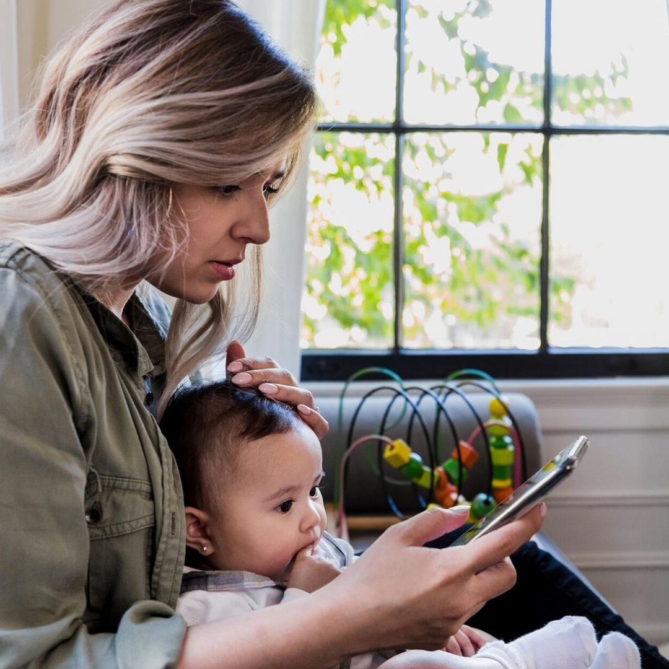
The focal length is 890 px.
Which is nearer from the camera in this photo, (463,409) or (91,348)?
(91,348)

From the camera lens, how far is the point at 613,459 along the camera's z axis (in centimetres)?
231

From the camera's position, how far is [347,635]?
2.74 ft

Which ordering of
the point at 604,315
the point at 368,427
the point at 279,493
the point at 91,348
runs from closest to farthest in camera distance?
the point at 91,348 → the point at 279,493 → the point at 368,427 → the point at 604,315

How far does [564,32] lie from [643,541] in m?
1.34

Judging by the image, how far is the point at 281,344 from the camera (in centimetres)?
194

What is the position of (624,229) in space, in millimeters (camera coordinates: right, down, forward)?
(790, -286, 2434)

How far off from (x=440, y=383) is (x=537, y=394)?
0.26 metres

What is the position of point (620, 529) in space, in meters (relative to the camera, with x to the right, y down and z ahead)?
(0.75, 0.51, 2.33)

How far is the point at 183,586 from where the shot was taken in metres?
1.07

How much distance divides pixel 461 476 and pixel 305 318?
0.74 metres

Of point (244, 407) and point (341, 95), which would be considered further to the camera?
point (341, 95)

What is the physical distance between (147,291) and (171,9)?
1.49ft

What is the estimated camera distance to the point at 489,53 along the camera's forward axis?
2.33 m

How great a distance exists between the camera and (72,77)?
0.95m

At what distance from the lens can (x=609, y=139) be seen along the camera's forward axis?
2.38 meters

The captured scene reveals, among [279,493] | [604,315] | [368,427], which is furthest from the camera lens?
[604,315]

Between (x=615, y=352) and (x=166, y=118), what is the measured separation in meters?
1.80

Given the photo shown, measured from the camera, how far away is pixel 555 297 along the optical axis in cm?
244

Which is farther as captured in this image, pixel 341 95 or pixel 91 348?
pixel 341 95

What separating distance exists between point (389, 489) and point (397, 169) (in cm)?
83

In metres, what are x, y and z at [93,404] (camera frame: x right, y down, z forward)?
(-0.24, 0.07, 0.88)

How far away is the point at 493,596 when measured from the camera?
0.87 m
